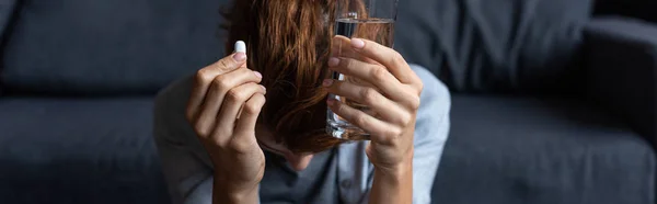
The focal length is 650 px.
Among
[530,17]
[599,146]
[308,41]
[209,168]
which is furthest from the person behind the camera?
[530,17]

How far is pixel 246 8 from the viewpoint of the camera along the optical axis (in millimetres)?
799

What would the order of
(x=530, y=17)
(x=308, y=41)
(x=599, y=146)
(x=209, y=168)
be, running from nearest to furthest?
(x=308, y=41) → (x=209, y=168) → (x=599, y=146) → (x=530, y=17)

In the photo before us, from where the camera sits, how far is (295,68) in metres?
0.77

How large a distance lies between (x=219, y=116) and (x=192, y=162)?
315 millimetres

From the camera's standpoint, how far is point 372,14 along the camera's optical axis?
71 cm

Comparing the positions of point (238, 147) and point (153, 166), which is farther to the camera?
point (153, 166)

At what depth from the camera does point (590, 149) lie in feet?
4.29

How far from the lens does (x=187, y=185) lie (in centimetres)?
103

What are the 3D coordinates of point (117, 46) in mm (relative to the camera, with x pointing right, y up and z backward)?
(-555, 146, -1711)

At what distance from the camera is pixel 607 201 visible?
1327 millimetres

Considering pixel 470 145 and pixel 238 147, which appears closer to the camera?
pixel 238 147

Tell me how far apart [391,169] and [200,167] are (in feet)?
1.10

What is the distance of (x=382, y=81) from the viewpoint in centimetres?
70

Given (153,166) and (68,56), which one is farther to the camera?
(68,56)

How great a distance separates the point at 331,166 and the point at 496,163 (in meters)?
0.41

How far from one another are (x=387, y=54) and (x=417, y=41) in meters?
1.01

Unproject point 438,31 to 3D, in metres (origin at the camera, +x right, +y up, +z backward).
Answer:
(0.29, 0.18, -1.69)

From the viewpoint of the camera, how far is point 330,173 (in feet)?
3.51

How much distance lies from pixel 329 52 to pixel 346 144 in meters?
0.31

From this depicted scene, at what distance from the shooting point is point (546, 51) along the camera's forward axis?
5.52 ft

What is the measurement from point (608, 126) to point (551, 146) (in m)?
0.17

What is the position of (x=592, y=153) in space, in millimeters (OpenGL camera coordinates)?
(531, -102, -1304)
